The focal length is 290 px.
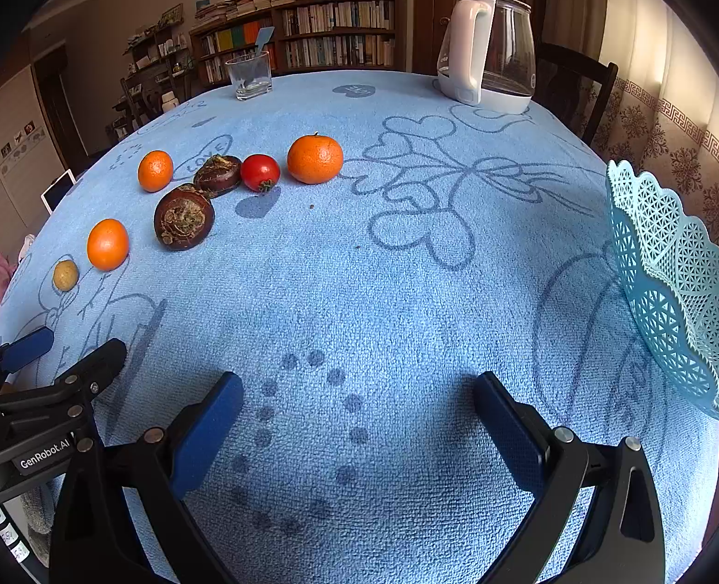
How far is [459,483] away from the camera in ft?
0.268

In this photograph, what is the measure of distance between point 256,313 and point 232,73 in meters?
0.442

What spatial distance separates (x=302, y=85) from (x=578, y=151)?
41.6 cm

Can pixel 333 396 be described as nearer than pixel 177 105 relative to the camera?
Yes

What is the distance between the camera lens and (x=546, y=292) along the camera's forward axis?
13.2 cm

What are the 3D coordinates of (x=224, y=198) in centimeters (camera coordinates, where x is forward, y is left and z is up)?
(18.9, 10.1, 7.1)

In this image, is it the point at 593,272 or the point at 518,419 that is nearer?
the point at 518,419

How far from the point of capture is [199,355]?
116mm

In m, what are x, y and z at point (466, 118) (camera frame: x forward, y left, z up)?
(0.264, -0.122, 0.198)

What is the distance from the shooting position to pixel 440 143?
0.222m

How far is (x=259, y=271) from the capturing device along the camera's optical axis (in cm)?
14.4

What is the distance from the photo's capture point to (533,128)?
27.1 centimetres

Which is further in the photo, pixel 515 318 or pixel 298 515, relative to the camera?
pixel 515 318

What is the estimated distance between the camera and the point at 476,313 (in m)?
0.127

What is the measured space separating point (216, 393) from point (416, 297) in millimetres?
96

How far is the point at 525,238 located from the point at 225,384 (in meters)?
0.179

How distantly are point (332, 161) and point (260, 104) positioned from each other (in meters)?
0.252

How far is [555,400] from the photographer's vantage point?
0.323ft

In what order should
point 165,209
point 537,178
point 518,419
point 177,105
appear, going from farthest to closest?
1. point 177,105
2. point 537,178
3. point 165,209
4. point 518,419

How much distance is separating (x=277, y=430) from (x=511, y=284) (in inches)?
5.16

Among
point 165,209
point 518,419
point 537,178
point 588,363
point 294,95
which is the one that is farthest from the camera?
point 294,95

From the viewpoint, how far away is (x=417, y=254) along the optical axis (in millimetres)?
148

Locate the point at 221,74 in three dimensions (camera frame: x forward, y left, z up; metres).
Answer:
(1.587, 1.105, 1.760)
